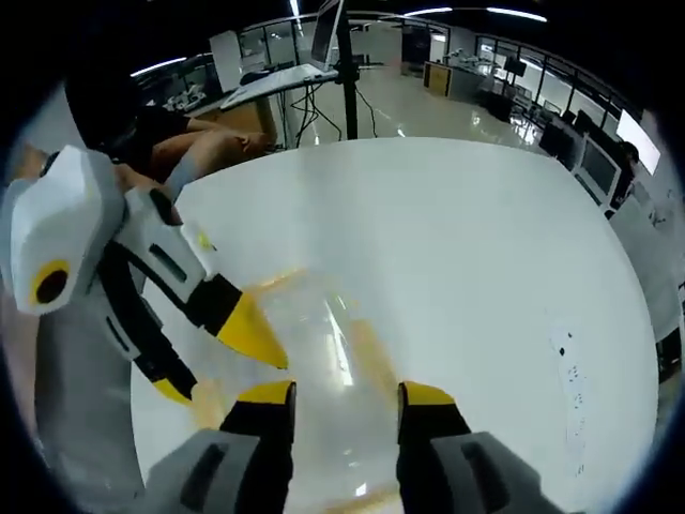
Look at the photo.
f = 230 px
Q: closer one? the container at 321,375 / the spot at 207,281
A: the spot at 207,281
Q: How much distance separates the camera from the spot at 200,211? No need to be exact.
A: 34 cm
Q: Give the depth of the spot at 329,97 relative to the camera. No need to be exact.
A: 227 cm
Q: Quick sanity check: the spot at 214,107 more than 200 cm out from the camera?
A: no
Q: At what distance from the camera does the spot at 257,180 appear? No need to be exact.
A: 37 cm
